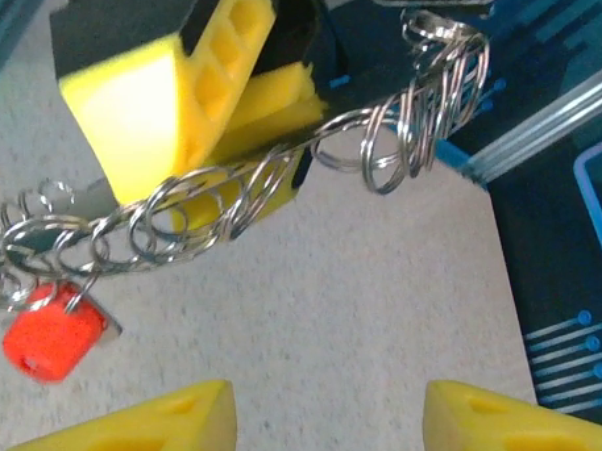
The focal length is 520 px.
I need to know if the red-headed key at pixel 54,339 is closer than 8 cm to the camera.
No
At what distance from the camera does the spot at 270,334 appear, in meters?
0.468
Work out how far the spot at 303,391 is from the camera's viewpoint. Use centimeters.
46.1
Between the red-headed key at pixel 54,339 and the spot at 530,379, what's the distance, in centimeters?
69.8
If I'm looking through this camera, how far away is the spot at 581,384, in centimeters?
66.3
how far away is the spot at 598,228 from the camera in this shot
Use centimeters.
72.2
